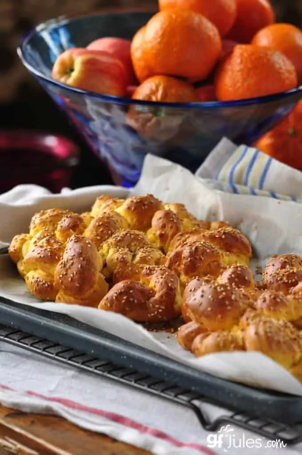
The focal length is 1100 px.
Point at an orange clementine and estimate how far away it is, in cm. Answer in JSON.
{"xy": [253, 73], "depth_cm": 99.8}
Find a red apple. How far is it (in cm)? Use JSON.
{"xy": [91, 71], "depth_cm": 102.4}
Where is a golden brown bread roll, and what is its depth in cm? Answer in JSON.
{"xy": [146, 297], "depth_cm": 84.0}
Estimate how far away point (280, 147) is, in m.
1.070
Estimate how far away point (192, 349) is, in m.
0.791
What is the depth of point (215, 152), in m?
1.017
